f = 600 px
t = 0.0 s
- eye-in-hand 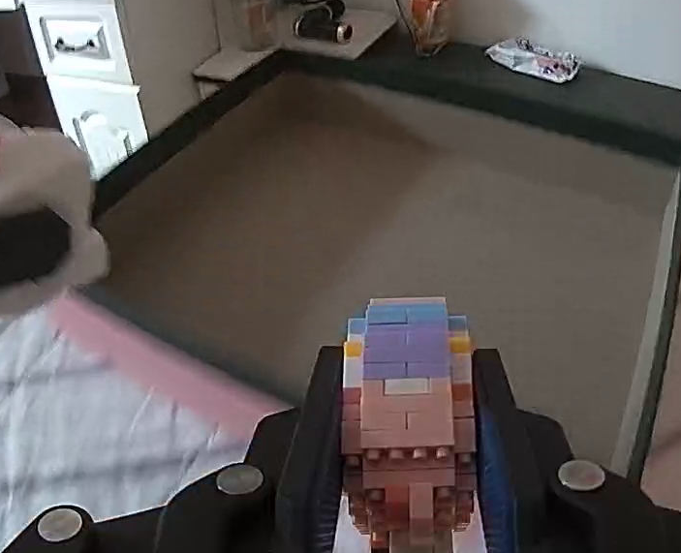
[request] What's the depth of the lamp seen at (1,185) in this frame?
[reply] 13.3 cm
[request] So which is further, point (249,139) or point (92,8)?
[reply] Point (92,8)
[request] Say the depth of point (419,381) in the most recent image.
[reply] 10.0 cm
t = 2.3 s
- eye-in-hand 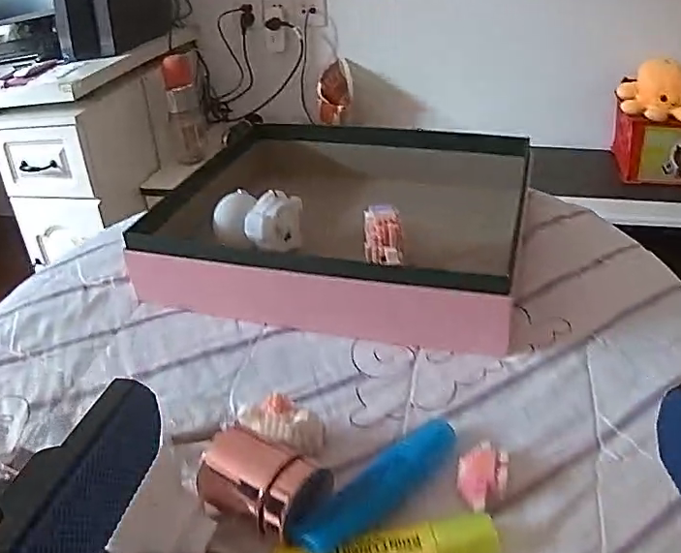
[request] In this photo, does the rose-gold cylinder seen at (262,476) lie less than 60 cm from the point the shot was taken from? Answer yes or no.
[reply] Yes
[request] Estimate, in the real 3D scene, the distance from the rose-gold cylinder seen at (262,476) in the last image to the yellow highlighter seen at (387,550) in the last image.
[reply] 6.6 cm
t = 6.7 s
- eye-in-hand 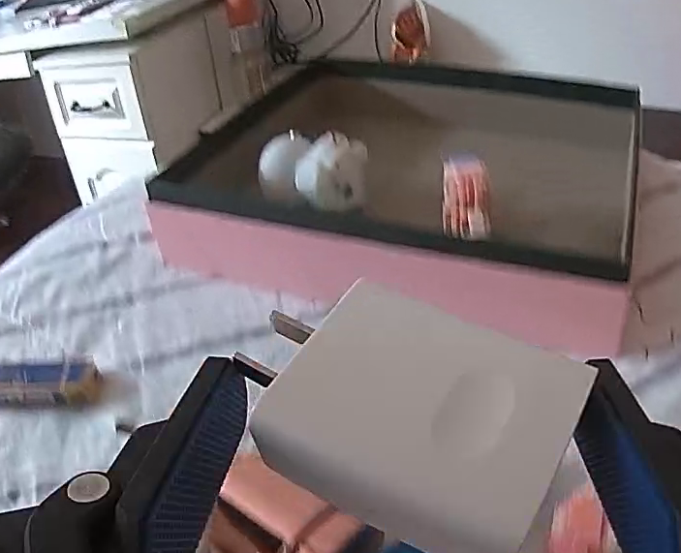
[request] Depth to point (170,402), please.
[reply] 28.7 cm
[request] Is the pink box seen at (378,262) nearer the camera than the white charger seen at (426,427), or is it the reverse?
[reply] The white charger
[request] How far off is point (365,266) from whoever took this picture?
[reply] 30.7 cm
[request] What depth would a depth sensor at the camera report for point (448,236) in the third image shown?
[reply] 27.7 cm
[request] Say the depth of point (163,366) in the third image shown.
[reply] 30.8 cm
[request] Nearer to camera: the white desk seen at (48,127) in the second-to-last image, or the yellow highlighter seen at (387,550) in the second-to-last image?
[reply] The yellow highlighter
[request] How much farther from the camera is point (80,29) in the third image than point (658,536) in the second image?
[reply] 81.5 cm
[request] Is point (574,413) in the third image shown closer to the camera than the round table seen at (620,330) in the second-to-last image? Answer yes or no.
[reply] Yes
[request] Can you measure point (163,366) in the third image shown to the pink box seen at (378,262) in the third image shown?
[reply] 12.7 cm
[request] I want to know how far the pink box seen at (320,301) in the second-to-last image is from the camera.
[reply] 39.2 cm
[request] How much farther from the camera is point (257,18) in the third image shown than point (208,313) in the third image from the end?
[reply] 91.4 cm
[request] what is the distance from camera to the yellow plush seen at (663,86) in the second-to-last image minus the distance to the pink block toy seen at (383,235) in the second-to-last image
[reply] 68.1 cm
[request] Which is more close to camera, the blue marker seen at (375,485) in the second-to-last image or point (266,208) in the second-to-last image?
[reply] The blue marker seen at (375,485) in the second-to-last image
